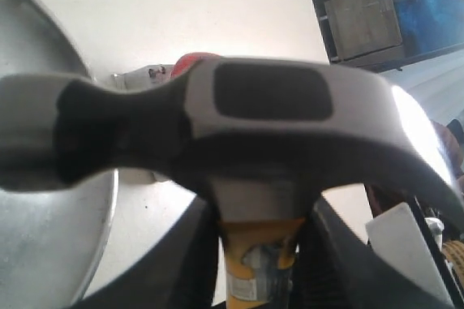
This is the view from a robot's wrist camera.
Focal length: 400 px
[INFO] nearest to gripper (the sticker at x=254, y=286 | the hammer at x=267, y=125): The sticker
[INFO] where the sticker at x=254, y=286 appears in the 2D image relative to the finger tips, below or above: Below
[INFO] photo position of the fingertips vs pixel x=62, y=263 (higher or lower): Higher
